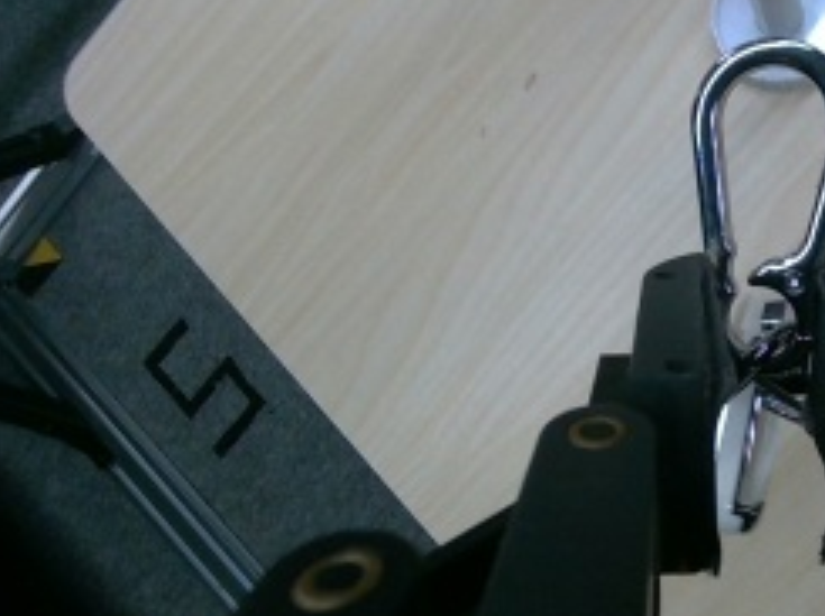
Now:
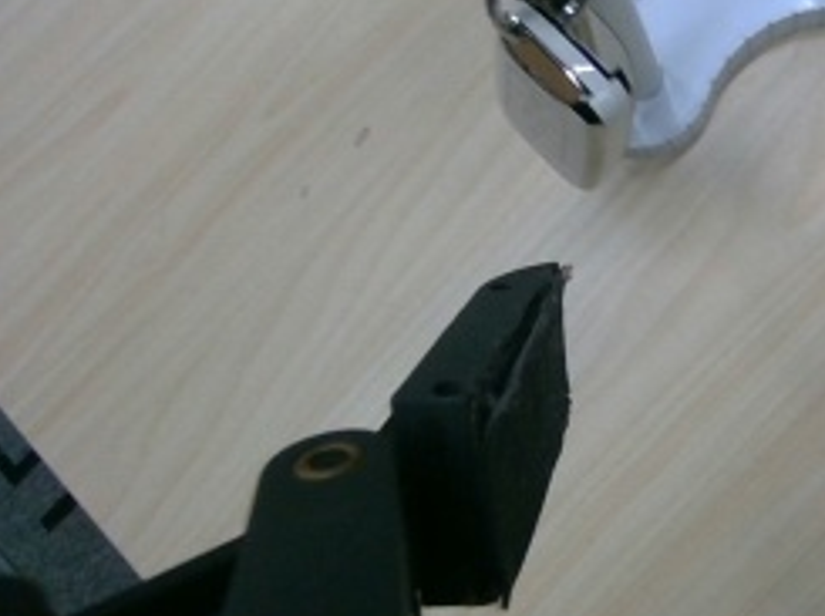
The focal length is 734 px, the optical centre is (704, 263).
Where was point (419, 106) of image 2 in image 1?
[580, 51]
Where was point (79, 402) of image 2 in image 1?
[307, 316]
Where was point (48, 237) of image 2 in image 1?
[274, 178]
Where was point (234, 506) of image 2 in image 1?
[437, 402]
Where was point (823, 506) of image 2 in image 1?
out of view
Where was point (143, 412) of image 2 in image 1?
[358, 324]
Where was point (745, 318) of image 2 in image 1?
out of view
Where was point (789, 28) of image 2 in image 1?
out of view
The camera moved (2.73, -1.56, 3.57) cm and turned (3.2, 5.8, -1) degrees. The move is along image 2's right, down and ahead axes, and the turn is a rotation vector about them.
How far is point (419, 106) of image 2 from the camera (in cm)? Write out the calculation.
In image 1: (580, 51)
Lens distortion: small
Corrected for the turn = (580, 51) rotated by (-3.2, -5.8, 1) degrees = (508, 88)
Shift in x = 508 − 419 = 89 px
Pixels from centre = 508 − 704 = -196 px
Depth = (focal length × move right − pixels from centre × move ahead) / shift = (734 × 2.73 − (-196) × 3.57) / 89 = (2003.82 − (-699.72)) / 89 = 2703.54 / 89 = 30.4 cm
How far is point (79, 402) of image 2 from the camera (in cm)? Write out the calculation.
In image 1: (307, 316)
Lens distortion: small
Corrected for the turn = (307, 316) rotated by (-3.2, -5.8, 1) degrees = (201, 354)
Shift in x = 201 − 79 = 122 px
Pixels from centre = 201 − 704 = -503 px
Depth = (focal length × move right − pixels from centre × move ahead) / shift = (734 × 2.73 − (-503) × 3.57) / 122 = (2003.82 − (-1795.71)) / 122 = 3799.53 / 122 = 31.1 cm
